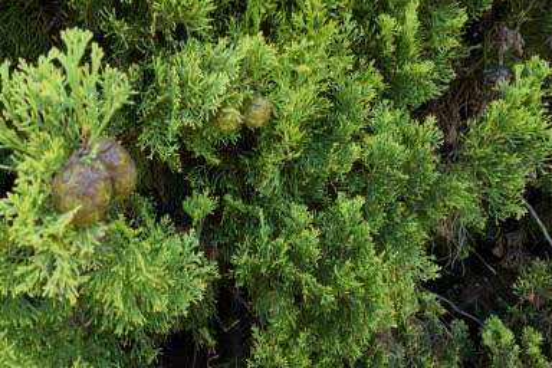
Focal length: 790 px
Which is closer: the thuja branch at pixel x=452, y=305, point x=361, y=20?
Answer:
point x=361, y=20
what depth is point x=279, y=276 at
Use centimeters.
Answer:
roughly 65.7 centimeters
As seen in the photo, which lies farther from the camera: point x=327, y=223 or point x=66, y=62?
Answer:
point x=327, y=223
how far is it point x=327, y=223 to the thuja branch at pixel x=452, y=305
Use centimeters.
Answer:
roughly 33.3 centimeters
